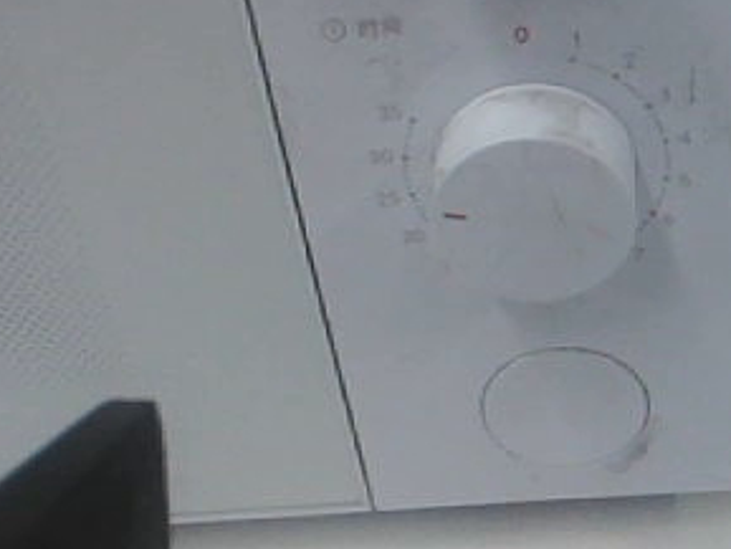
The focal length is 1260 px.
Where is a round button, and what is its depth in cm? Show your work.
Pixel: (557, 408)
Opposite edges: (484, 407), (648, 407)
Span in the image = 648 - 484 = 164 px
Actual span ~ 3.5 cm
Distance from the camera = focal length * actual span / span in the image = 1260 * 3.5 / 164 = 26.9 cm
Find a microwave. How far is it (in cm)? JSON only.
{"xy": [259, 3], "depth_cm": 21.6}
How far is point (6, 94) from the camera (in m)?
0.23
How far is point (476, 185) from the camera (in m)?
0.22
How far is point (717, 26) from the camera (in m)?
0.22
